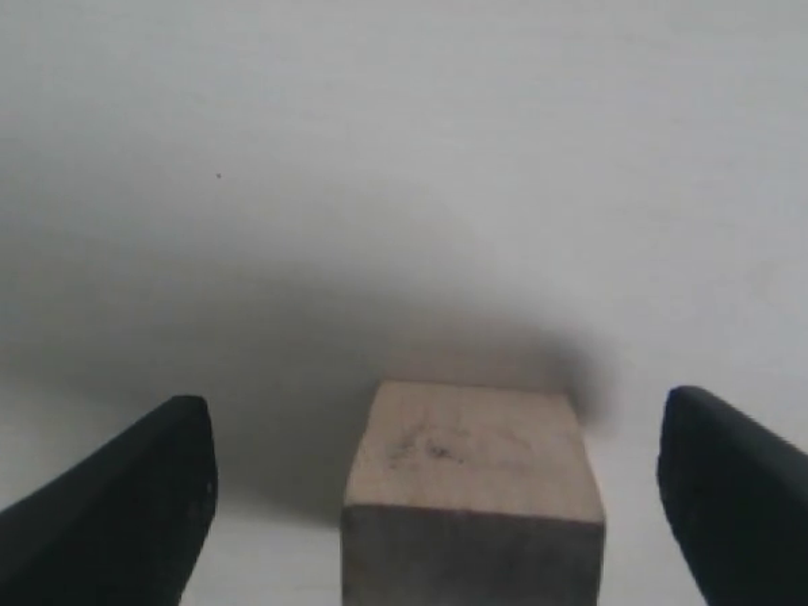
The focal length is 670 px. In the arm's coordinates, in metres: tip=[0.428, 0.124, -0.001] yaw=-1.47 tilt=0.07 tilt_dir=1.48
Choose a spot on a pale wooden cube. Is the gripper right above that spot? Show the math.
Pale wooden cube: at (475, 510)
Spot straight below the gripper: (438, 442)
Gap right in the image ~ 0.006 m
Gap up in the image ~ 0.003 m
Image right, in the arm's axes = (cos(yaw), sin(yaw)) = (cos(-1.47), sin(-1.47)) = (0.101, -0.995)
Image up, in the arm's axes = (-sin(yaw), cos(yaw)) = (0.995, 0.101)
Move = gap right * image right + gap up * image up = 0.006 * (0.101, -0.995) + 0.003 * (0.995, 0.101) = (0.004, -0.006) m
Goal = tip + move = (0.428, 0.124) + (0.004, -0.006) = (0.432, 0.118) m
Length of the move = sqrt(0.004**2 + (-0.006)**2) = 0.007 m
Lined up (within 0.02 m)? 0.007 < 0.02, so yes
